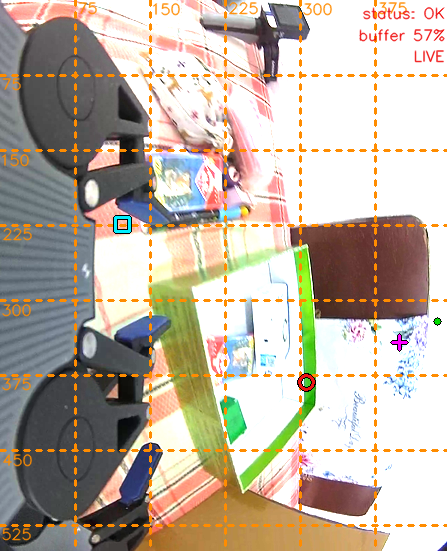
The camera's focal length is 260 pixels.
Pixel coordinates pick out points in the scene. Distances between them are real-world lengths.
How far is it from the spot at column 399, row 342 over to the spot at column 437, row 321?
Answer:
3 inches
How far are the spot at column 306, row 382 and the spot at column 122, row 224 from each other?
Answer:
14 inches
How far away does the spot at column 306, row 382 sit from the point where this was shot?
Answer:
15 inches
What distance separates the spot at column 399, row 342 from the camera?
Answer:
14 inches
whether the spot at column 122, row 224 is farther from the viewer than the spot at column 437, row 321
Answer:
no
